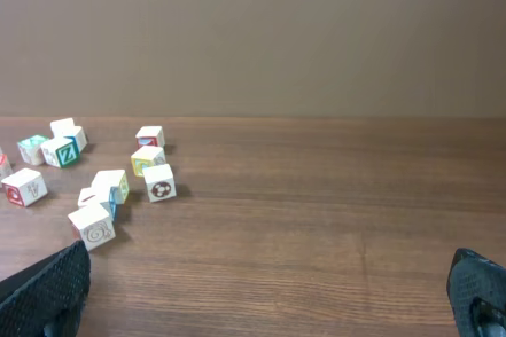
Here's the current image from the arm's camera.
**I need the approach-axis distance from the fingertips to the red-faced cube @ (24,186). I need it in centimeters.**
Approximately 28.2cm.

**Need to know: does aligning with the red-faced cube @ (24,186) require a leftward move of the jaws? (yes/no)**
Yes.

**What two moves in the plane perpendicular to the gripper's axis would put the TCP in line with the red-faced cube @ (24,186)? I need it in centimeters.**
28.1cm left / 16.2cm down.

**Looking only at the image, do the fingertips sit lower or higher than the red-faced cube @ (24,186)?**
Lower.

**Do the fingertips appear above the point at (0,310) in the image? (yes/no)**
Yes.

